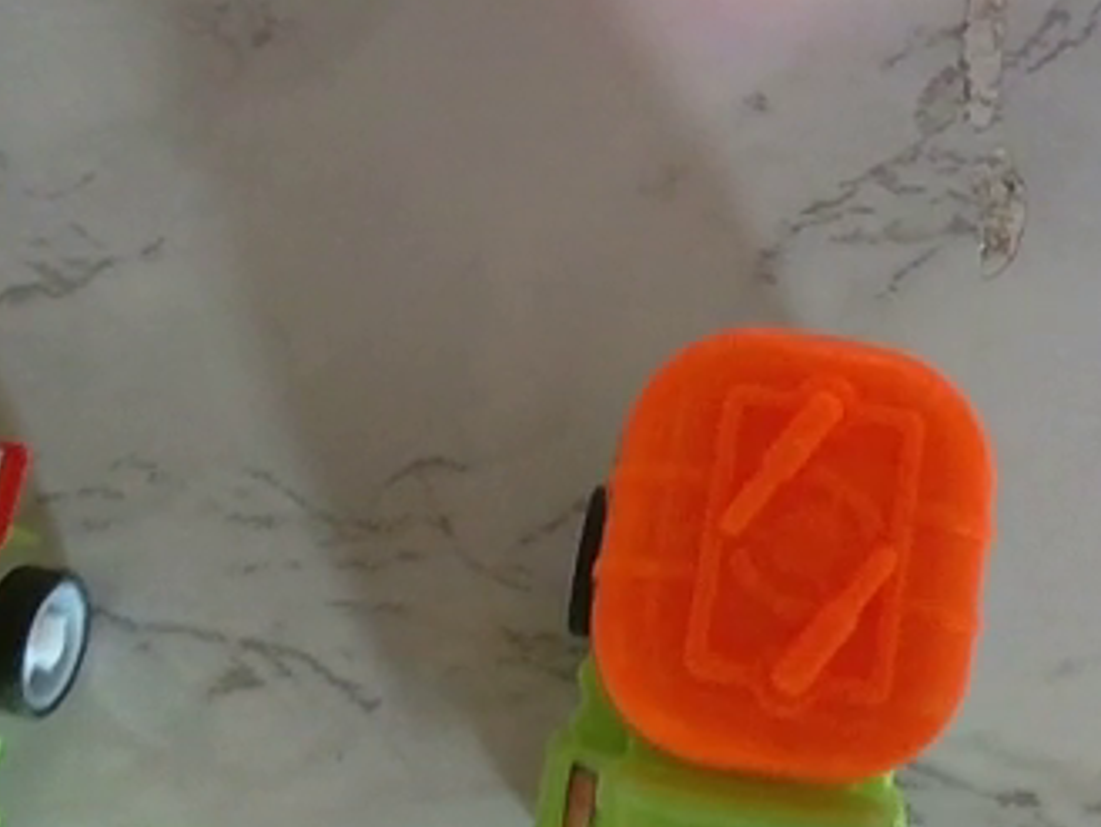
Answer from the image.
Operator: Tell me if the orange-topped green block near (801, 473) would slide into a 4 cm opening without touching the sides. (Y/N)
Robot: Y
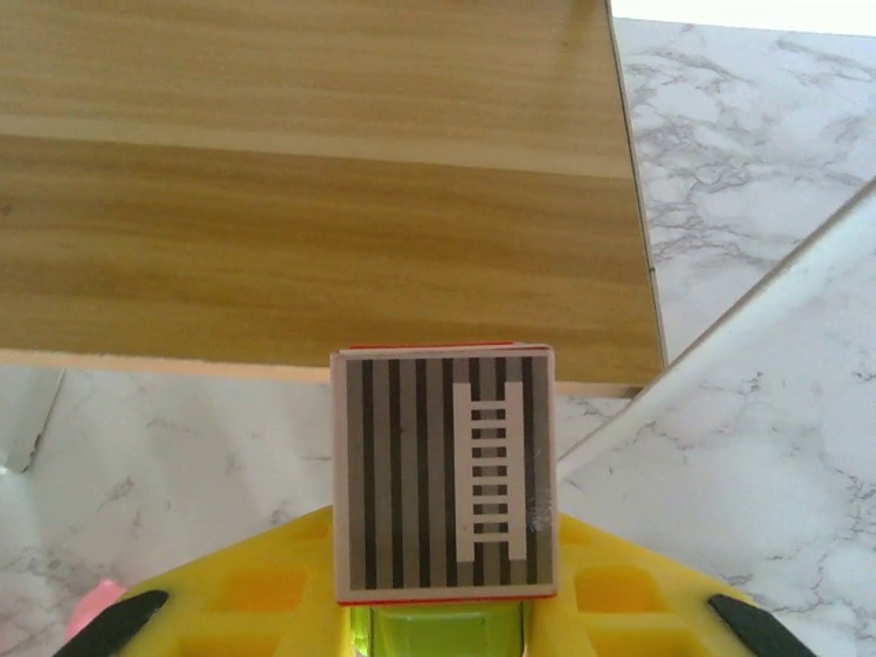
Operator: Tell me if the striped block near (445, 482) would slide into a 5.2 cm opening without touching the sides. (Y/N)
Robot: Y
